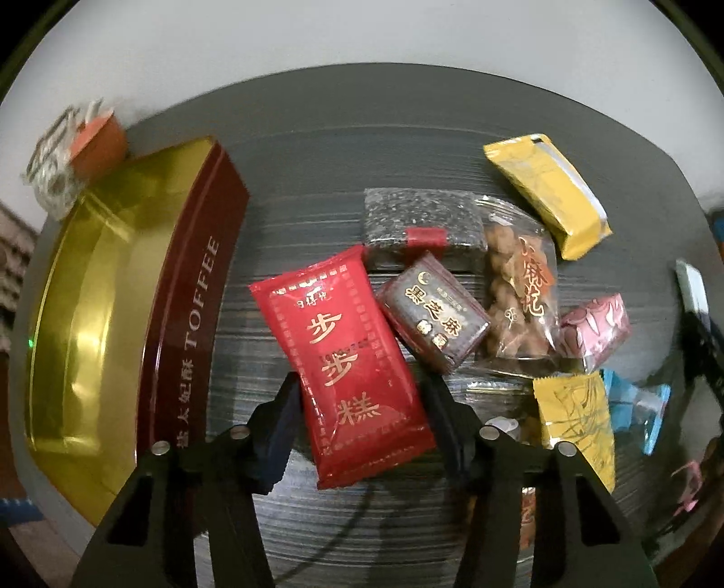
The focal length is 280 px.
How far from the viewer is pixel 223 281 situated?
0.148 metres

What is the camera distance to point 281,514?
0.347 feet

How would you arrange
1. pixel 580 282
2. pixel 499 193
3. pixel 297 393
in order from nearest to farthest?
pixel 297 393
pixel 580 282
pixel 499 193

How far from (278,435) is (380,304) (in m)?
0.066

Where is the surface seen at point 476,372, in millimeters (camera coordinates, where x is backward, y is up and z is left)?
(-123, -32, -54)

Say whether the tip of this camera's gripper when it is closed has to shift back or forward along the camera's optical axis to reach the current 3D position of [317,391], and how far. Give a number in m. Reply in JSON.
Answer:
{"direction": "back", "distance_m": 0.025}

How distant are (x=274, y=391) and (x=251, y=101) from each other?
0.280 metres

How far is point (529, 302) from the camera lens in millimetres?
116

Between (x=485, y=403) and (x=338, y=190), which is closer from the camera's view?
(x=485, y=403)

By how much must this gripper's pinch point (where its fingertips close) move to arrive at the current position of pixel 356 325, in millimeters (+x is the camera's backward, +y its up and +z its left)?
(18, 27, 3)

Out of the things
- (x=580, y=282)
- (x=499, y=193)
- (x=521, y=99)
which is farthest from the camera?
(x=521, y=99)

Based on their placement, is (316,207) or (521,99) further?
(521,99)

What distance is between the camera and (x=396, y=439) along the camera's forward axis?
9.9cm

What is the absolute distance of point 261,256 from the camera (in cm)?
15.2

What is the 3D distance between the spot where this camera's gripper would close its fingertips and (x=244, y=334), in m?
0.066

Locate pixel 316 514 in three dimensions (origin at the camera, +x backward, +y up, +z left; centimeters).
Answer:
(-10.6, -10.1, 2.3)

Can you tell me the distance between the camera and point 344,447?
98 mm

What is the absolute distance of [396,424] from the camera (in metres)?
0.101

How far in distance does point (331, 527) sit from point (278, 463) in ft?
0.221

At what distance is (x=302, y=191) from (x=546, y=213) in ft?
0.500

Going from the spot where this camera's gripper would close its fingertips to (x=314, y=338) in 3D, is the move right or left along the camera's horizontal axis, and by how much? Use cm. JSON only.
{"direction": "left", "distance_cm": 2.0}

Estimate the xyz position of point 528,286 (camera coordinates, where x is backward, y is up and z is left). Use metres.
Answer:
(-0.119, 0.009, -0.080)

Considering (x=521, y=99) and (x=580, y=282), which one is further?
(x=521, y=99)

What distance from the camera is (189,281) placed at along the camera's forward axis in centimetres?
12.1

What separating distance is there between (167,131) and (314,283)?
1.007 feet

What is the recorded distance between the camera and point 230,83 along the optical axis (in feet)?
0.755

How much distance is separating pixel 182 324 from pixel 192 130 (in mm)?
236
